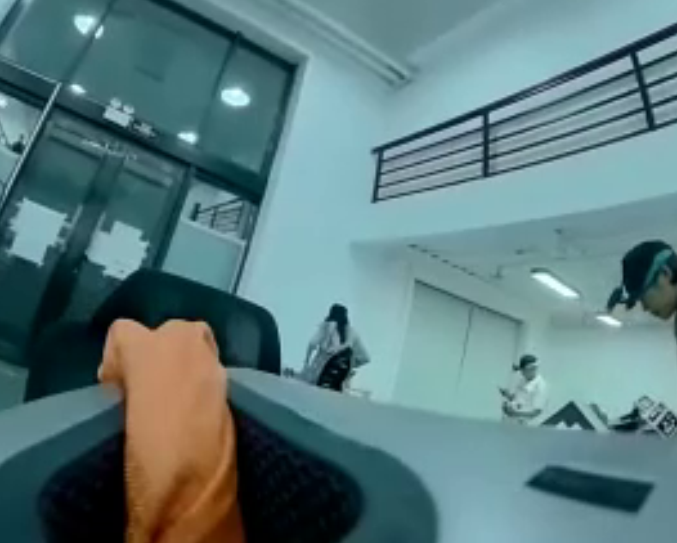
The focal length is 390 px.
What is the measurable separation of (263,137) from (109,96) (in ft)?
6.227

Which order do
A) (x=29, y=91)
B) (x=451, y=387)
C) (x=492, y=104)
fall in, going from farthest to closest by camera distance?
(x=451, y=387) > (x=492, y=104) > (x=29, y=91)

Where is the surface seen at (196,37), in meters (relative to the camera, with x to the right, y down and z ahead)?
(-1.547, -2.763, 3.851)

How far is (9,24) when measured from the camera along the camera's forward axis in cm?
242.8

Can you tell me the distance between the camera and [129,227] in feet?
11.219

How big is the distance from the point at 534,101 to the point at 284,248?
2.890 meters

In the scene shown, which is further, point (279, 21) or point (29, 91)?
point (279, 21)

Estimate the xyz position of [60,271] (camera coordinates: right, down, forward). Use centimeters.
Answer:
(-247.8, 12.4, 300.8)

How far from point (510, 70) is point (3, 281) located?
5424mm

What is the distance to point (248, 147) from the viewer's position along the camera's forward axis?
169.73 inches

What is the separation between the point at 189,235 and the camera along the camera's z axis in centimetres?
383.9

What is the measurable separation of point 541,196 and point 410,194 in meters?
1.517

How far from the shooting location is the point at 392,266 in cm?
532.5

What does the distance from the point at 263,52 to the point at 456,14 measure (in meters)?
2.564

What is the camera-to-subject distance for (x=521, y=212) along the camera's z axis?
350.9cm

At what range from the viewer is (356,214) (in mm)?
4924

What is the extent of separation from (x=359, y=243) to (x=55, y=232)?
3.395 metres

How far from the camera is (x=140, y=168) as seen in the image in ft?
11.341

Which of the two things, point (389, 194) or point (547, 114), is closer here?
point (547, 114)

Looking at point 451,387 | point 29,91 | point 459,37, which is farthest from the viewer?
point 451,387

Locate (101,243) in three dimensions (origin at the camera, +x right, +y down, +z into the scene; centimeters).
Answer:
(-219.3, -18.2, 324.6)

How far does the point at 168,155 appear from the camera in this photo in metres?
3.615

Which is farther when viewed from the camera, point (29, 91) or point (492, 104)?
point (492, 104)
